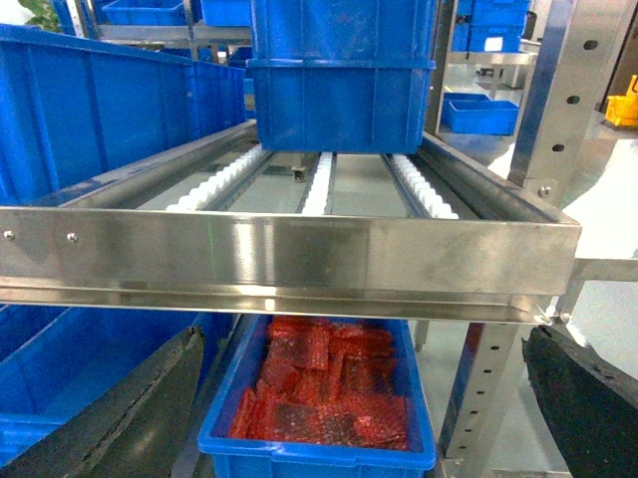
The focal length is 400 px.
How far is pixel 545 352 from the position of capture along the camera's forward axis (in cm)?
9.0

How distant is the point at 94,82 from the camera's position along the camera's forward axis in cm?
48.1

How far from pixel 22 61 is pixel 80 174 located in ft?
0.417

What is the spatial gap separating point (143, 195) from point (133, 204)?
3.2cm

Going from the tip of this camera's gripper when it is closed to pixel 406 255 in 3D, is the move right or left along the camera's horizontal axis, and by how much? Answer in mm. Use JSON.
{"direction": "right", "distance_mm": 59}

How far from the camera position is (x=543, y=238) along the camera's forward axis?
1.078 ft

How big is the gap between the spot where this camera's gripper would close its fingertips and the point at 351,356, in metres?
0.825

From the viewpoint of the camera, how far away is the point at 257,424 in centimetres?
68.2

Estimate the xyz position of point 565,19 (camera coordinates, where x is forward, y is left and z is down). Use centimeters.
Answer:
(36.6, -22.1, -21.1)

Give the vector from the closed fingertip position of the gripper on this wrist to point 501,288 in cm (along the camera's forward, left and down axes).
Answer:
(24.6, -14.5, 1.2)

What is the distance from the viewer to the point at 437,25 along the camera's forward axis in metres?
0.925

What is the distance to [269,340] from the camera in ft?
3.095

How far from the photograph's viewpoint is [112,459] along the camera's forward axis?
0.209 feet

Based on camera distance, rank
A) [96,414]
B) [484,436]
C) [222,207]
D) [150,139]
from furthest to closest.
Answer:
1. [484,436]
2. [150,139]
3. [222,207]
4. [96,414]

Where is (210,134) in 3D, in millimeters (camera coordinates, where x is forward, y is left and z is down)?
(816, 233, -232)

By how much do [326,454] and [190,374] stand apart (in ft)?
1.802

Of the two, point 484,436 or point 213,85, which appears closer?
point 484,436

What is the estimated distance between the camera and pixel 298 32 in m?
0.713

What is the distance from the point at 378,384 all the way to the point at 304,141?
0.531 meters

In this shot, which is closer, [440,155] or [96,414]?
[96,414]

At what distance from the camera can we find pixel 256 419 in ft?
2.276

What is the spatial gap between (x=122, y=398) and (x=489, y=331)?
56.5 centimetres

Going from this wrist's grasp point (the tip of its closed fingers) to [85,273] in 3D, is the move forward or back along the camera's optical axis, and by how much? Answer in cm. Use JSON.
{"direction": "forward", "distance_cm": 26.1}

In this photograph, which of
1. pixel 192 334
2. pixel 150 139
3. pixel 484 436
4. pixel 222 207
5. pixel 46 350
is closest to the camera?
pixel 192 334

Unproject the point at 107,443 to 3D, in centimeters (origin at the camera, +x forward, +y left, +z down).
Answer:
(6.3, 3.4, 3.1)
